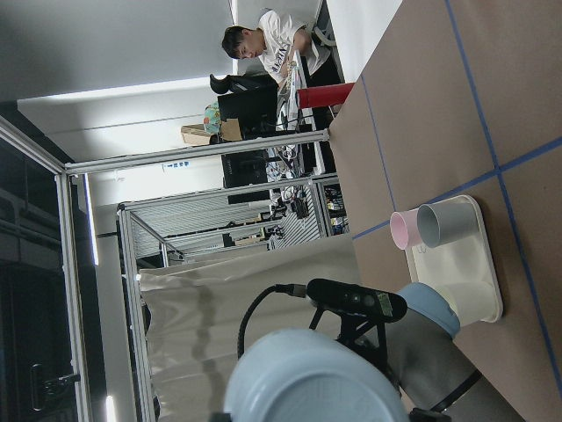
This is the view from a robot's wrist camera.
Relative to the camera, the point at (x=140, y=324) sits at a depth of 1844 millimeters.
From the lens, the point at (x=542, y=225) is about 554 millimeters away.
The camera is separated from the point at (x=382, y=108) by 994 millimeters.
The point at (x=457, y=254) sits 761 millimeters from the camera.
